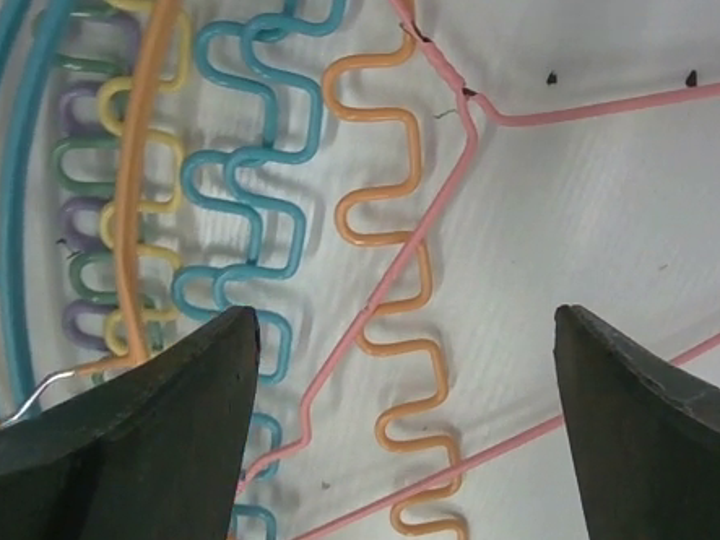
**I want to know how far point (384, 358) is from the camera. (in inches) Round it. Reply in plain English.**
Seen from the camera, point (384, 358) lies at a depth of 12 inches.

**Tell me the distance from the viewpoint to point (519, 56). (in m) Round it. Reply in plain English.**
Along the camera's viewing axis, point (519, 56) is 0.24 meters out.

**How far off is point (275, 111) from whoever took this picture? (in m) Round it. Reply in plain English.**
The range from the camera to point (275, 111) is 0.26 meters.

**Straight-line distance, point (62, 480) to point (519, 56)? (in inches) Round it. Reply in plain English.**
From point (62, 480) to point (519, 56) it is 8 inches.

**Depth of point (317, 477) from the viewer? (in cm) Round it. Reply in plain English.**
Looking through the camera, point (317, 477) is about 33 centimeters away.

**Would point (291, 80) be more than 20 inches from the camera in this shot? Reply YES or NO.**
NO

